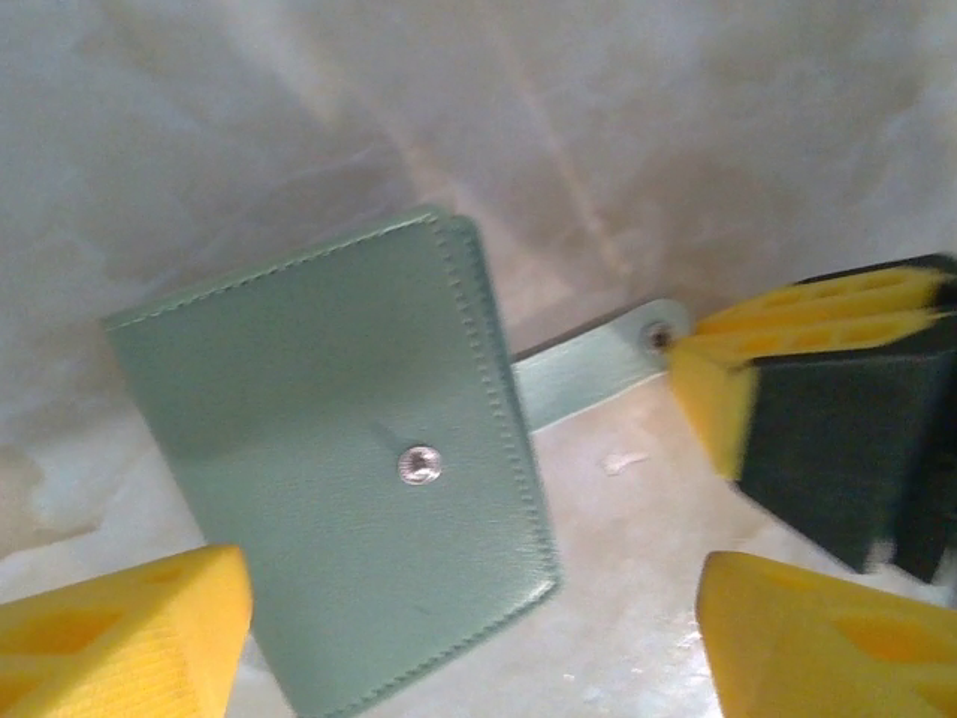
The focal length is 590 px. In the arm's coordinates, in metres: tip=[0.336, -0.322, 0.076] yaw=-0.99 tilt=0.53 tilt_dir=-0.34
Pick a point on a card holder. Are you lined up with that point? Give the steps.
Card holder: at (329, 449)
Going straight down, the gripper lands at: (398, 497)
Error right in the picture: about -0.015 m
Error up in the picture: about 0.012 m
Picture right, in the arm's axes = (cos(yaw), sin(yaw)) = (cos(-0.99), sin(-0.99)) = (0.549, -0.836)
Picture up, in the arm's axes = (-sin(yaw), cos(yaw)) = (0.836, 0.549)
Move = error right * picture right + error up * picture up = -0.015 * (0.549, -0.836) + 0.012 * (0.836, 0.549) = (0.002, 0.019) m
Target = tip + move = (0.336, -0.322) + (0.002, 0.019) = (0.338, -0.303) m
Length of the move = sqrt(0.002^2 + 0.019^2) = 0.019 m
Lined up (within 0.02 m)? 0.019 < 0.02, so yes
